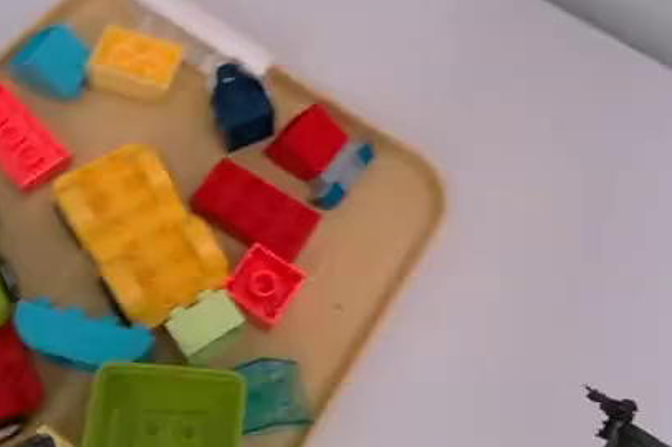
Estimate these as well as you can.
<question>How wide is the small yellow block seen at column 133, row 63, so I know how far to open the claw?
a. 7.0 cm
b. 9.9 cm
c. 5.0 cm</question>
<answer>c. 5.0 cm</answer>
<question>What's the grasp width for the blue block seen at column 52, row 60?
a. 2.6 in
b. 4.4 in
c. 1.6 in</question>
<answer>c. 1.6 in</answer>
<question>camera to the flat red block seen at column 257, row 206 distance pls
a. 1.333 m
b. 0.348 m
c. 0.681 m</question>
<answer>b. 0.348 m</answer>
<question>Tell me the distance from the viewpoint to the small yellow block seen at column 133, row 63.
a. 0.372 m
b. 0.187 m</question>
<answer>a. 0.372 m</answer>
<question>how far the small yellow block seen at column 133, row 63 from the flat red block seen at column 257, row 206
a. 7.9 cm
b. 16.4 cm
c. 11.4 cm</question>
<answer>c. 11.4 cm</answer>
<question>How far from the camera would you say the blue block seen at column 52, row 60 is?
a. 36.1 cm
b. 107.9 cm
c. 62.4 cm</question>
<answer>a. 36.1 cm</answer>
